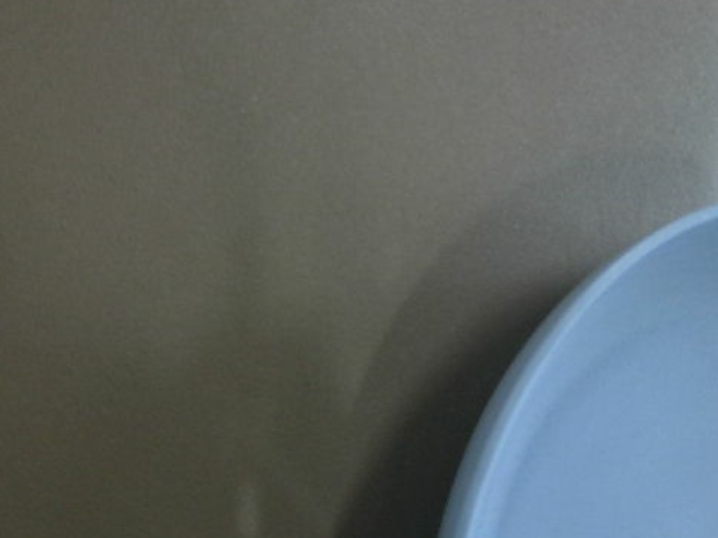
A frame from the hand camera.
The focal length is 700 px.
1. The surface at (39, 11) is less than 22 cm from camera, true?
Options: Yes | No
Yes
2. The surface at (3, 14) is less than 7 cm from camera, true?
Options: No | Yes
No
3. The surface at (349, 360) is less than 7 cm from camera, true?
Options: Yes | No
No
